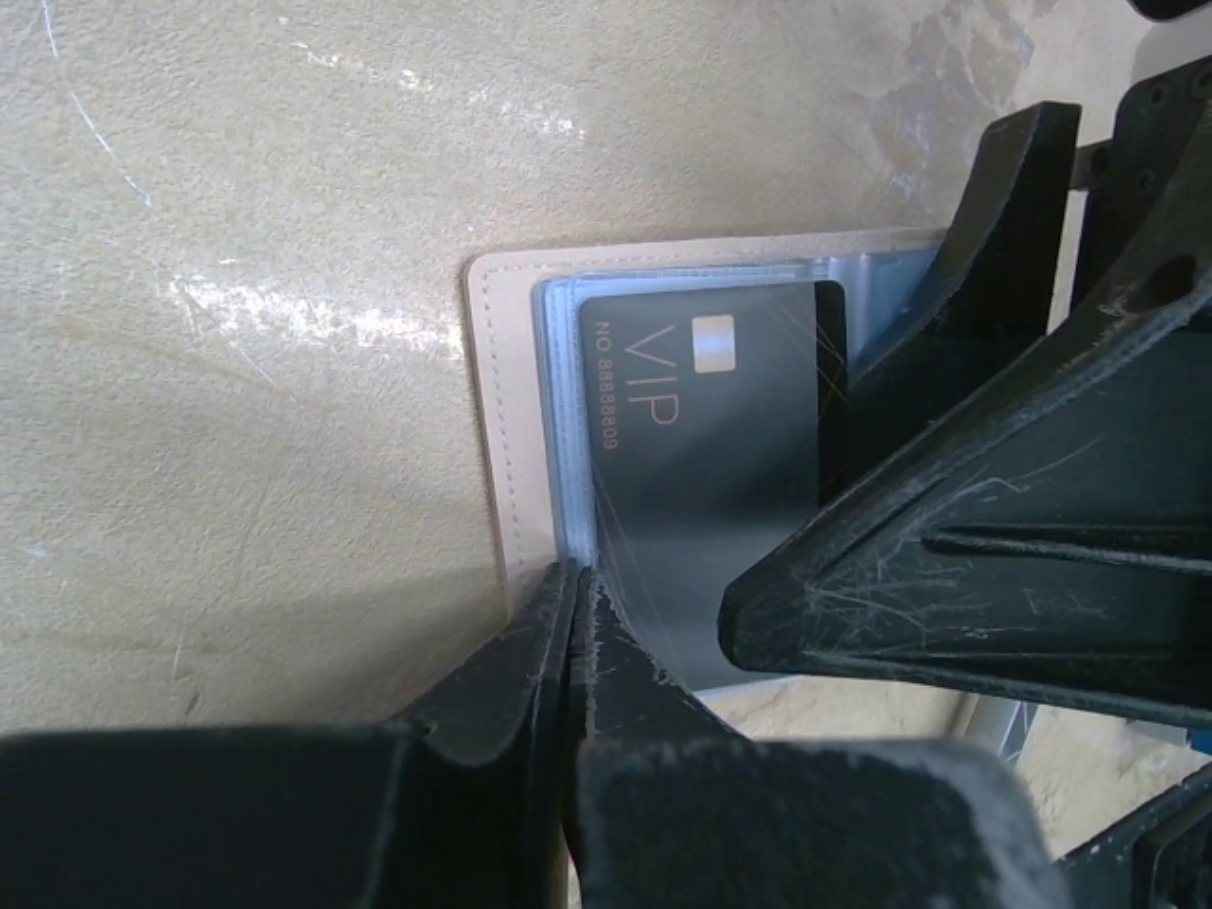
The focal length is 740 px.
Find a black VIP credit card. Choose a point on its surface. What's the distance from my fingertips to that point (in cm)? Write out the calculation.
Where the fingertips would meet: at (577, 583), depth ≈ 14.8 cm
Black VIP credit card: at (701, 377), depth ≈ 15.0 cm
Forward = object depth − fingertip depth = 15.0 − 14.8 = 0.2 cm
Right of the fingertips ≈ 2.5 cm
Down from the fingertips ≈ -4.1 cm
Total distance = √(forward² + right² + down²) = √(0.2² + 2.5² + (-4.1)²) = 4.8 cm
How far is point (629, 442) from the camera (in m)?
0.15
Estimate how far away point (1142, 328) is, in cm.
9.8
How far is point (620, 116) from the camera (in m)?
0.15
